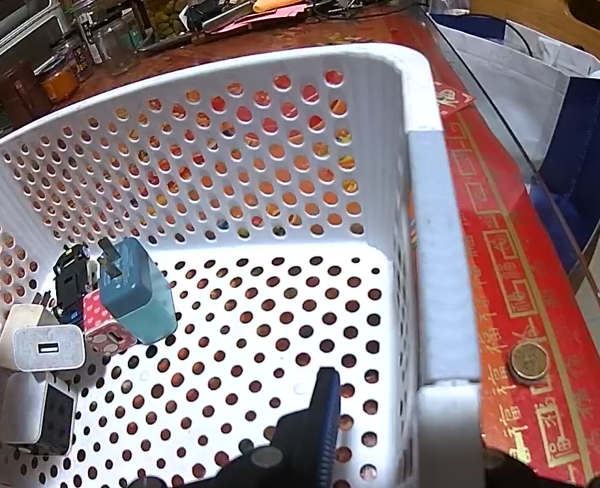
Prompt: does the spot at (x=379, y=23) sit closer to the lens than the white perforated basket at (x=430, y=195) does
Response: No

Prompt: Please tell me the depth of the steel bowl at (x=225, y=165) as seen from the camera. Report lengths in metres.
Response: I don't see any steel bowl in this image.

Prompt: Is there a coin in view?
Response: Yes

